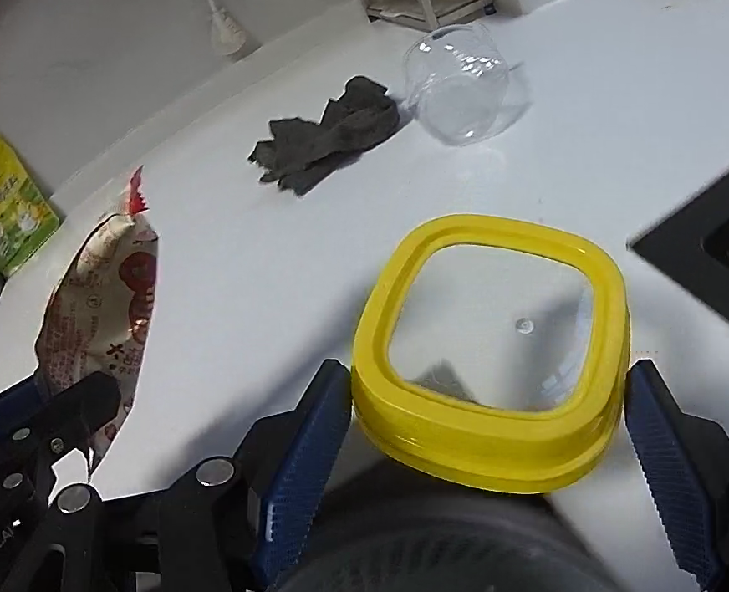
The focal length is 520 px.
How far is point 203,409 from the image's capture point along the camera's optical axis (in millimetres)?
261

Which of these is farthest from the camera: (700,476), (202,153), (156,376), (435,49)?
(202,153)

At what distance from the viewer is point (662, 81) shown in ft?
0.915

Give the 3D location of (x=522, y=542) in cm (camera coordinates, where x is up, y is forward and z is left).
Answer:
(-11.9, 21.7, -6.9)

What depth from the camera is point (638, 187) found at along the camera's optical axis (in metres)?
0.227

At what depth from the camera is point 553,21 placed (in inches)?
16.23

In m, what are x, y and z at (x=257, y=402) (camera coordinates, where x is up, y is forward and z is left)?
(-0.052, 0.246, 0.054)

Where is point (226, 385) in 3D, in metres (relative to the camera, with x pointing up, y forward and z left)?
(-0.047, 0.265, 0.074)

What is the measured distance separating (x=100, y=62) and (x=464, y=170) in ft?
1.848

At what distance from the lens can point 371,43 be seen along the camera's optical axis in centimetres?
57.4

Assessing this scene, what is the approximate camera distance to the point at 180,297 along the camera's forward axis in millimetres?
348

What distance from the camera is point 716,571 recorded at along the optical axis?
2.09 inches

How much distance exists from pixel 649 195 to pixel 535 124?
109mm

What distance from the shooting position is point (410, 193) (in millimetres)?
307

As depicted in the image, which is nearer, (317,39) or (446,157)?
(446,157)

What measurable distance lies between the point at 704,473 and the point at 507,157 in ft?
0.833

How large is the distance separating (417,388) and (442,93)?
25.6cm

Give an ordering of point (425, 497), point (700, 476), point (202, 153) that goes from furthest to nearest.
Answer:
point (202, 153) → point (425, 497) → point (700, 476)

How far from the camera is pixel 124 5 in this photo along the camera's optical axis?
54.9 cm

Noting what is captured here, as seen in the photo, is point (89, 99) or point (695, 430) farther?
point (89, 99)

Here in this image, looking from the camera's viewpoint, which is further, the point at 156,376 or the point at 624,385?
the point at 156,376

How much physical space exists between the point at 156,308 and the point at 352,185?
0.167 meters

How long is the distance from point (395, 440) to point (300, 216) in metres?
0.253
